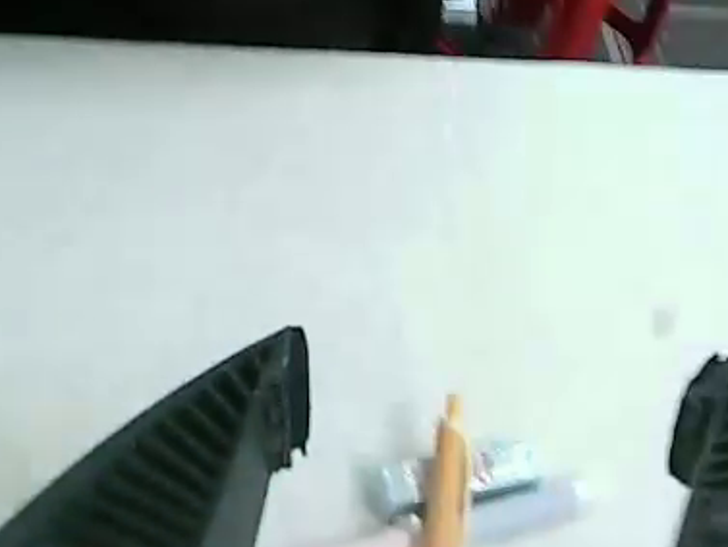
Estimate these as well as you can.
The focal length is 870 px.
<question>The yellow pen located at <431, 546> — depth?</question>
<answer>307 mm</answer>
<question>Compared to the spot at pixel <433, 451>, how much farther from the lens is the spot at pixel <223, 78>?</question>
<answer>97 mm</answer>
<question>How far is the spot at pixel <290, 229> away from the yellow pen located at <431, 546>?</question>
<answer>150 mm</answer>
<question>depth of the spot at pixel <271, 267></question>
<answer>379 mm</answer>
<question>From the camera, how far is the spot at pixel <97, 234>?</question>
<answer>381 mm</answer>
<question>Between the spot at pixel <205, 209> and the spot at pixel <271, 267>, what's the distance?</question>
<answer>43 mm</answer>
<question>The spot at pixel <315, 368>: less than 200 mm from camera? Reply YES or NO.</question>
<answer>NO</answer>
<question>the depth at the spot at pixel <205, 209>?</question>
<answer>393 mm</answer>
